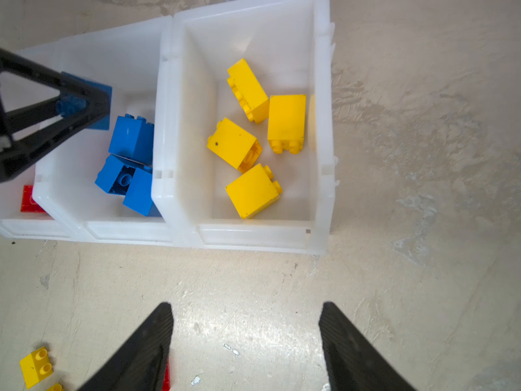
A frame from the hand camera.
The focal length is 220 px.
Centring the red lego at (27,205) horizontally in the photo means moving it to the right.
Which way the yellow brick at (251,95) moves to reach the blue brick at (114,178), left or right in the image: left.
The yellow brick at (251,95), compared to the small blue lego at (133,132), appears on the right side in the image.
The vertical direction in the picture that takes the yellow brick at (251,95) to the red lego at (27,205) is down.
